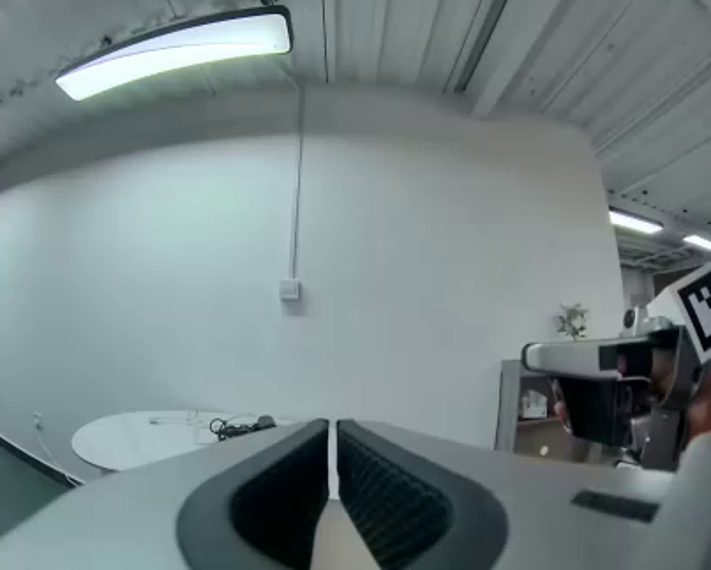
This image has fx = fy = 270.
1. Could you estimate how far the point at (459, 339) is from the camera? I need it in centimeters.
119 cm
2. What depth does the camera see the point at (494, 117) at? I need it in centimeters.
144 cm
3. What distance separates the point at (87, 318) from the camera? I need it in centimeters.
107 cm
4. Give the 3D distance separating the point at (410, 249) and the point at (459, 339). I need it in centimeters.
48 cm
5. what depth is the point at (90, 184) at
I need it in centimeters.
121 cm
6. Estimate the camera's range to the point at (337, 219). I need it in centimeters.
125 cm
